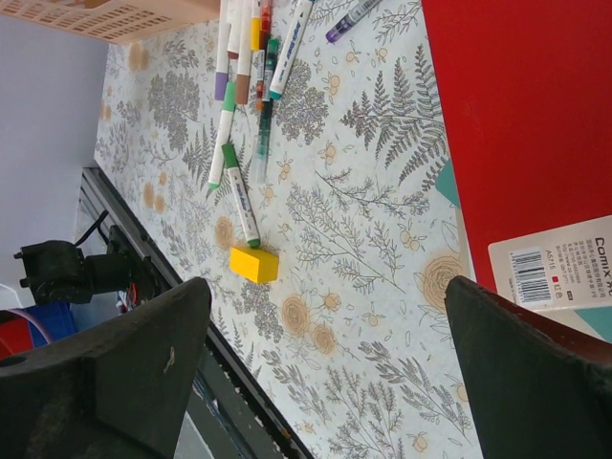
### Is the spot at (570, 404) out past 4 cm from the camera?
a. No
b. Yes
b

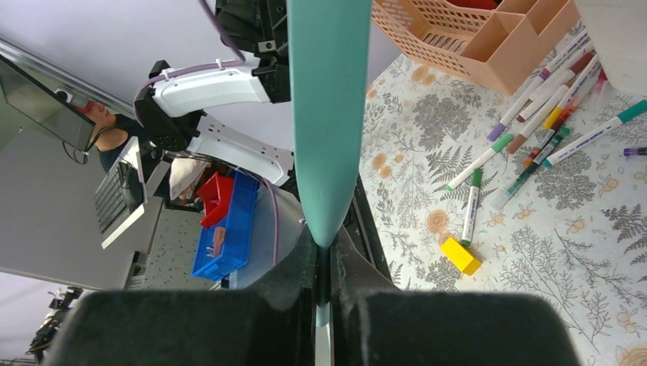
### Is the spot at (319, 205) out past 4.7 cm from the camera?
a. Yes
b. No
a

